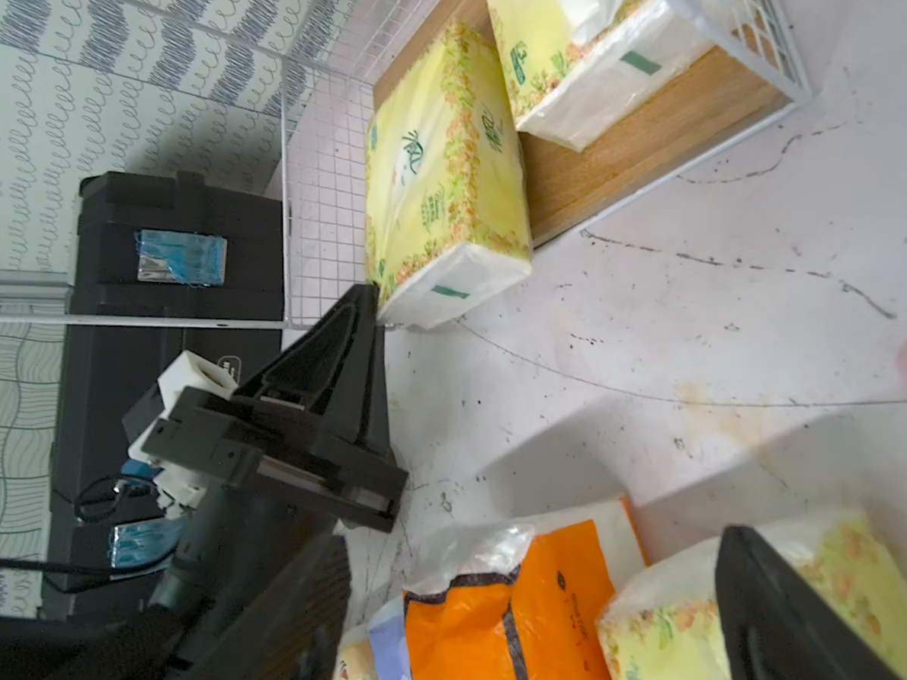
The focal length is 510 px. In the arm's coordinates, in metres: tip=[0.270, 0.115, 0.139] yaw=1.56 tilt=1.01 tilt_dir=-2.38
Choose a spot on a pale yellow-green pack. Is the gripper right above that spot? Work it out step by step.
Pale yellow-green pack: pixel (446, 172)
Spot straight below the gripper: (802, 471)
Error right in the image ≈ -0.119 m
Error up in the image ≈ 0.117 m
Image right, in the arm's axes = (cos(yaw), sin(yaw)) = (cos(1.56), sin(1.56)) = (0.011, 1.000)
Image up, in the arm's axes = (-sin(yaw), cos(yaw)) = (-1.000, 0.011)
Move = error right × image right + error up × image up = -0.119 × (0.011, 1.000) + 0.117 × (-1.000, 0.011) = (-0.118, -0.118) m
Target = tip + move = (0.270, 0.115) + (-0.118, -0.118) = (0.152, -0.003) m
Distance to move = √((-0.118)² + (-0.118)²) = 0.167 m
Lined up (within 0.02 m)? 0.167 ≥ 0.02, so no
